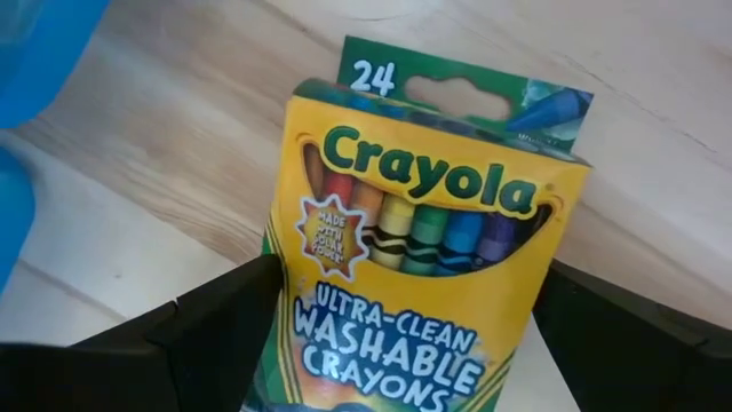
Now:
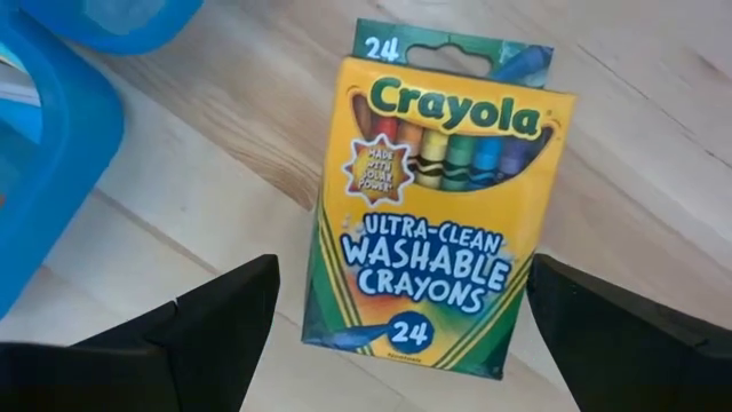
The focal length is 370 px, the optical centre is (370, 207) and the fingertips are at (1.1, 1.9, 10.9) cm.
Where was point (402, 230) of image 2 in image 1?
[351, 312]
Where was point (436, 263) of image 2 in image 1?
[391, 357]
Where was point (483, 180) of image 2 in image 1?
[456, 264]
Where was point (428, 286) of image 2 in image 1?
[380, 380]
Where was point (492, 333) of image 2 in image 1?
out of view
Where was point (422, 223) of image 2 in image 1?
[376, 309]
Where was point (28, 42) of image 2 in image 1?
out of view
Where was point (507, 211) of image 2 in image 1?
[484, 305]
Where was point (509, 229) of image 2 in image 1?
[485, 326]
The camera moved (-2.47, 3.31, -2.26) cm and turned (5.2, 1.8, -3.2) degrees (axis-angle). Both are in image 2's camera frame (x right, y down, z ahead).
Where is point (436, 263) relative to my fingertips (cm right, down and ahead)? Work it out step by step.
In image 1: (391, 357)
Lens distortion: small
Without the rotation = (391, 357) rotated by (-5.2, -1.8, 3.2) degrees = (370, 398)
Disparity in y = 398 − 263 = 135 px
Pixels from centre = 398 − 207 = 191 px
Depth = (focal length × move down − pixels from centre × move ahead) / disparity = (370 × 3.31 − 191 × (-2.26)) / 135 = (1224.7 − (-431.66)) / 135 = 1656.36 / 135 = 12.3 cm
Right of the camera = (x − centre x) × depth / focal length = (436 − 370) × 12.3 / 370 = 2.2 cm
Down from the camera = (y − centre y) × depth / focal length = (263 − 207) × 12.3 / 370 = 1.9 cm
Offset = (right, down, depth) − fingertips = (2.2, 1.9, 12.3) − (1.1, 1.9, 10.9) = (1.1, 0.0, 1.4) cm
Is that point where the fingertips would close? maybe
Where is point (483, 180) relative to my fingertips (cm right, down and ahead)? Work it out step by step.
In image 1: (456, 264)
Lens distortion: small
Without the rotation = (456, 264) rotated by (-5.2, -1.8, 3.2) degrees = (441, 303)
Disparity in y = 303 − 180 = 123 px
Pixels from centre = 303 − 207 = 96 px
Depth = (focal length × move down − pixels from centre × move ahead) / disparity = (370 × 3.31 − 96 × (-2.26)) / 123 = (1224.7 − (-216.96)) / 123 = 1441.66 / 123 = 11.7 cm
Right of the camera = (x − centre x) × depth / focal length = (483 − 370) × 11.7 / 370 = 3.6 cm
Down from the camera = (y − centre y) × depth / focal length = (180 − 207) × 11.7 / 370 = -0.9 cm
Offset = (right, down, depth) − fingertips = (3.6, -0.9, 11.7) − (1.1, 1.9, 10.9) = (2.5, -2.8, 0.8) cm
Is that point where the fingertips would close? no
